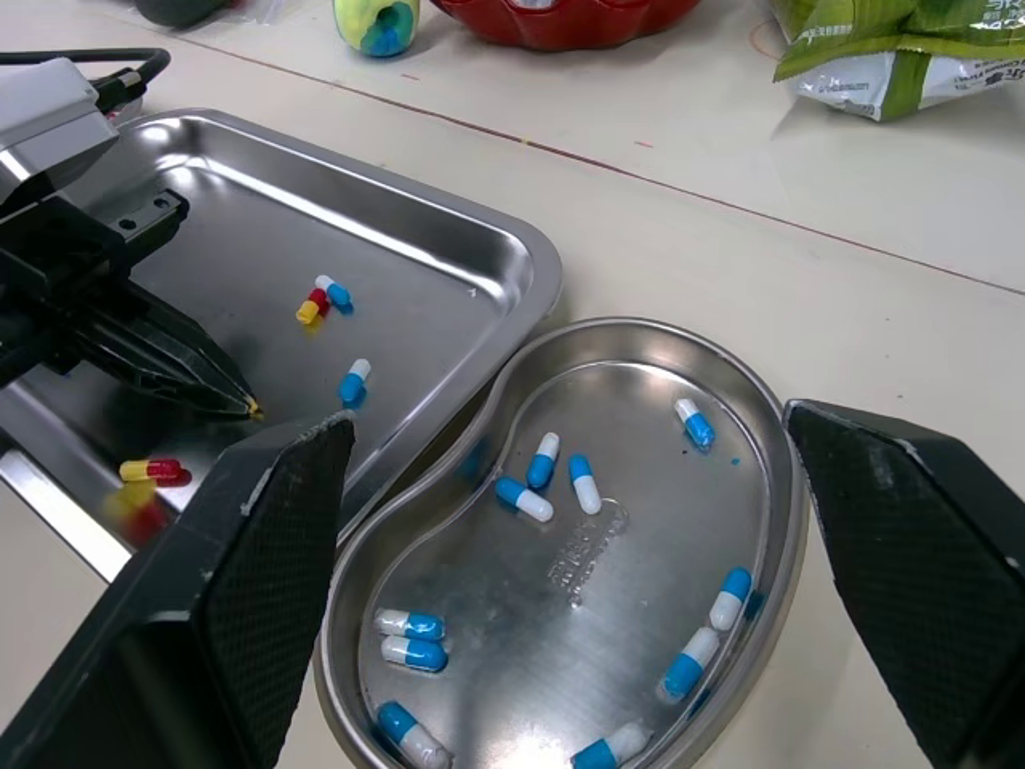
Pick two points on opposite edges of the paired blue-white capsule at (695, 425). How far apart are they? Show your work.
True span ≈ 2.1 cm
Opposite edges: (679, 401), (711, 447)
Apparent span = √((711 − 679)² + (447 − 401)²) = 56 px
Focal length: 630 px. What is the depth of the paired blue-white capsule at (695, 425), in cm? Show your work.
Distance = focal length × true span ÷ apparent span = 630 × 2.1 ÷ 56 = 23.6 cm
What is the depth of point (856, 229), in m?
0.295
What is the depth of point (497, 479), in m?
0.220
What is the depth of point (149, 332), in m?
0.234
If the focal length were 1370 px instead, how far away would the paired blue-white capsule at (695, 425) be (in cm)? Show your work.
Distance = focal length × true span ÷ apparent span = 1370 × 2.1 ÷ 56 = 51.4 cm
